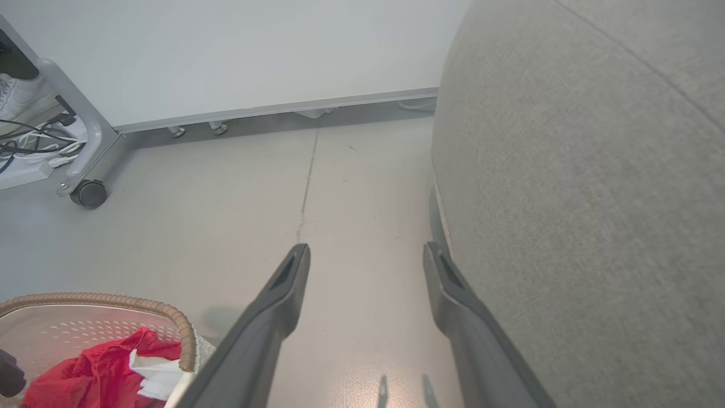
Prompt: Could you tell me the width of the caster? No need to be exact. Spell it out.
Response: Six centimetres

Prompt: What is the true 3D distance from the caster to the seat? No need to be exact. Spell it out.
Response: Seventy-seven centimetres

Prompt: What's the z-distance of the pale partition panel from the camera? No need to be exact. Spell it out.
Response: Fifty centimetres

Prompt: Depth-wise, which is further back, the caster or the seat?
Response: The caster

